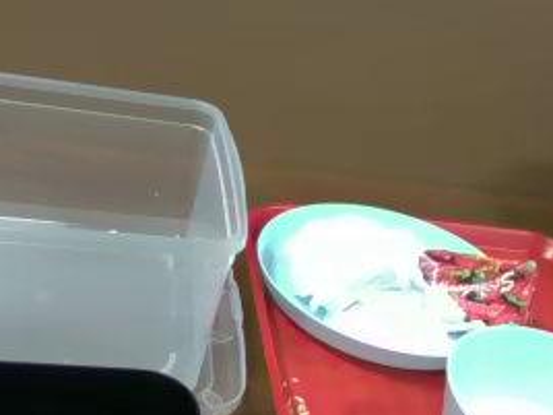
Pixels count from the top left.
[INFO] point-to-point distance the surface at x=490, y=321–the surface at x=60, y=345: 26.4cm
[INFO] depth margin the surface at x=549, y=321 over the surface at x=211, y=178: 7.9cm
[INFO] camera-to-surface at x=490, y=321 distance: 42.5cm
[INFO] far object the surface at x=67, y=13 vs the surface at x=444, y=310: the surface at x=67, y=13
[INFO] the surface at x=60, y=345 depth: 31.0cm
